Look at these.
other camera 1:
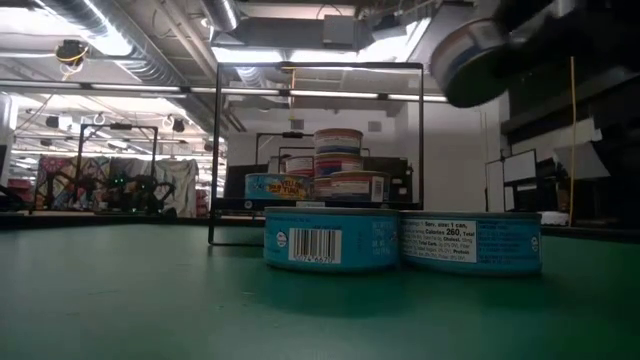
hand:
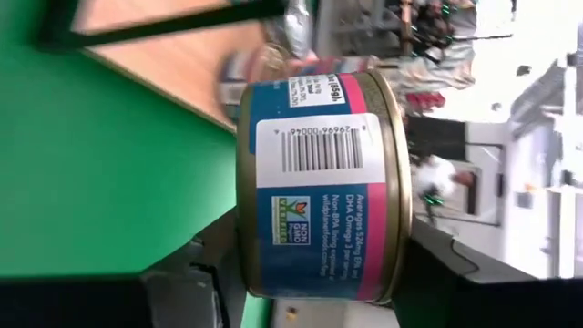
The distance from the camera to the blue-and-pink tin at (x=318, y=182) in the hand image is 74 mm.
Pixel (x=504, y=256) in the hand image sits 2967 mm from the camera.
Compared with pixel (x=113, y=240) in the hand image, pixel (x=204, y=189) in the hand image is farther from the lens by 100 mm.
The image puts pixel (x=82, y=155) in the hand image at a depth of 214 mm.
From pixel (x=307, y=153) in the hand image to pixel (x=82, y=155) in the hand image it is 209 mm.
